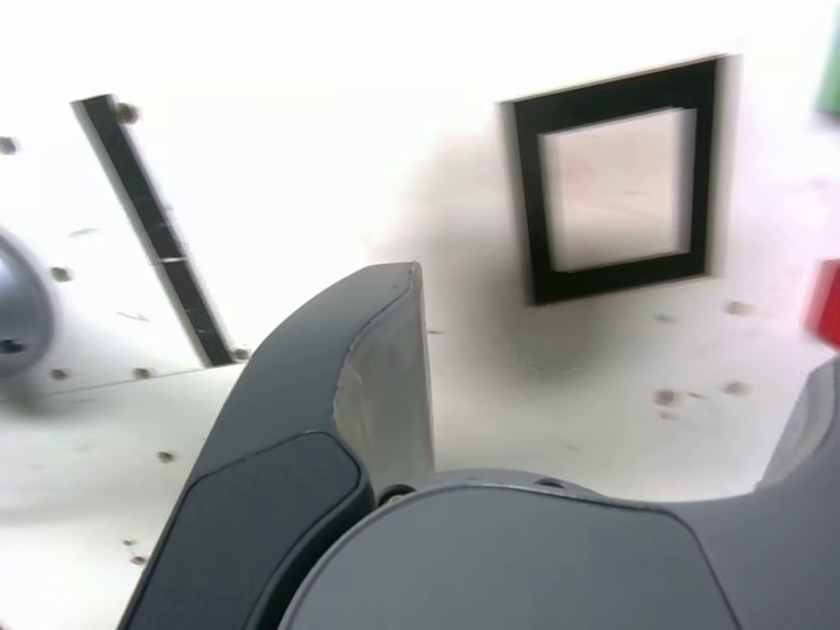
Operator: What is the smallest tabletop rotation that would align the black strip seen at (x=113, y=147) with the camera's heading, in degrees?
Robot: 14
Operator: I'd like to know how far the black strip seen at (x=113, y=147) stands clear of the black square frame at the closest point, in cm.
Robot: 17.2
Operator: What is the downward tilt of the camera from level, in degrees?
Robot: 61
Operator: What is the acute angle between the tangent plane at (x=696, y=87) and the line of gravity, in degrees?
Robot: 90
